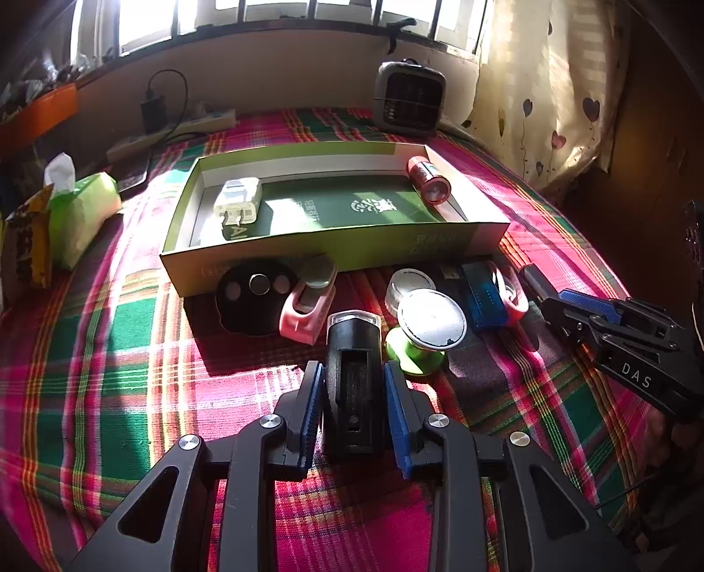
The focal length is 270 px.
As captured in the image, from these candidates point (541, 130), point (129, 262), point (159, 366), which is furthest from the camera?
point (541, 130)

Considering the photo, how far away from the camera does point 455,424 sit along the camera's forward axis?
0.243ft

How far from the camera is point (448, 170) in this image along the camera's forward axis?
0.234m

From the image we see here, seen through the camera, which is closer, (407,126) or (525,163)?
(407,126)

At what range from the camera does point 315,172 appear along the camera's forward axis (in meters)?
0.249

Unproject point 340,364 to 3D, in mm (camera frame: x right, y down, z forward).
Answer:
(-4, 27, 110)

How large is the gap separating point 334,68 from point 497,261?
516 millimetres

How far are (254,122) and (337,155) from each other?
27.2 centimetres

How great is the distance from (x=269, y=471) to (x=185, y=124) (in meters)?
0.505

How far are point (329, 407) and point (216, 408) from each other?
5.6cm

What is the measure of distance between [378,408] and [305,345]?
0.053 metres

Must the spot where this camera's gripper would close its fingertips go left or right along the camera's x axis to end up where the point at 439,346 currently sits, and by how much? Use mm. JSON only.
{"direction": "right", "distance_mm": 38}

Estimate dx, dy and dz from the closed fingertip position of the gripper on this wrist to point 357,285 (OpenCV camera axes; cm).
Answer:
(0.4, -4.3, 3.6)

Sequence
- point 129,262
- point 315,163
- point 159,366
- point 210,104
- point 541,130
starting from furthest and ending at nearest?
point 541,130
point 210,104
point 315,163
point 129,262
point 159,366

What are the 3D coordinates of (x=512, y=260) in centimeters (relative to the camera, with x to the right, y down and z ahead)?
(14.2, -3.4, 20.6)

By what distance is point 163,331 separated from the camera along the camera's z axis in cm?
13.0

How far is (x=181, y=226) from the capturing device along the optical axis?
15.5 centimetres

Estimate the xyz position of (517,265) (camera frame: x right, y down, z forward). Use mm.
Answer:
(145, -29, 203)

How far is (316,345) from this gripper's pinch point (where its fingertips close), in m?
0.022

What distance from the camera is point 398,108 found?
35.4 centimetres

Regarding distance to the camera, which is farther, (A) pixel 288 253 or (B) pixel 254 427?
(A) pixel 288 253

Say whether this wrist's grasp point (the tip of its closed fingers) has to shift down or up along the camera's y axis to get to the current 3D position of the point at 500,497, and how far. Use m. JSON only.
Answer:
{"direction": "down", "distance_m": 0.023}

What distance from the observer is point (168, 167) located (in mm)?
259

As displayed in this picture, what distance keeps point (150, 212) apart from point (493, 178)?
0.429 meters

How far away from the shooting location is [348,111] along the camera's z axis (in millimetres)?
473

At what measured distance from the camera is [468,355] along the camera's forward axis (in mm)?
143
